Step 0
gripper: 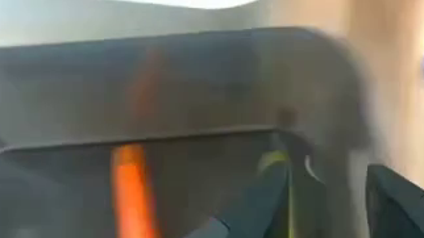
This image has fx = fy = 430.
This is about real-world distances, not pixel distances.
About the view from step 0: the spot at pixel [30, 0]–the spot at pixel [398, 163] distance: 181 mm.
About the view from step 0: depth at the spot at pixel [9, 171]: 237 mm.
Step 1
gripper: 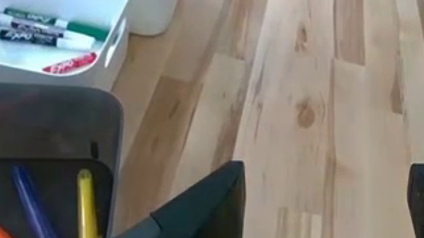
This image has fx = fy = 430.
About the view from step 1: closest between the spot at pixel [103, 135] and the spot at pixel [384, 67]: The spot at pixel [103, 135].
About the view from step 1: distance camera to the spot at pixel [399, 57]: 514 mm.
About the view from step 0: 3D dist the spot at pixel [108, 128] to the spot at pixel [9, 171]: 57 mm.
